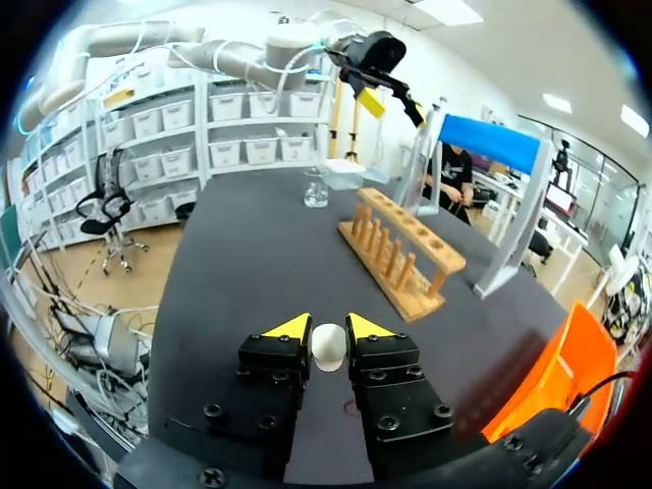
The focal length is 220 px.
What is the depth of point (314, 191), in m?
0.490
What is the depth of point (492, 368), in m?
0.172
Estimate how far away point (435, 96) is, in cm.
247.0
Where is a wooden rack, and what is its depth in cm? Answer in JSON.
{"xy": [415, 295], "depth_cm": 27.0}
